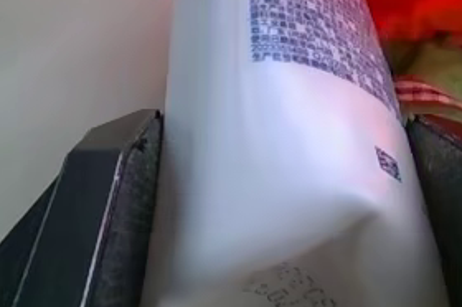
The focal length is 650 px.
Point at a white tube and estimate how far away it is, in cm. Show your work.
Position in the image: (278, 85)
Edges: (163, 138), (415, 163)
Size in the image = sqrt((415 - 163)^2 + (163 - 138)^2) = 253 px
Actual size: about 3.3 cm
Distance from the camera = focal length * actual size / size in the image = 650 * 3.3 / 253 = 8.5 cm
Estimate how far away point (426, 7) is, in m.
0.163
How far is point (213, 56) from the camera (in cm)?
9.2
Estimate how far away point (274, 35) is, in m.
0.092
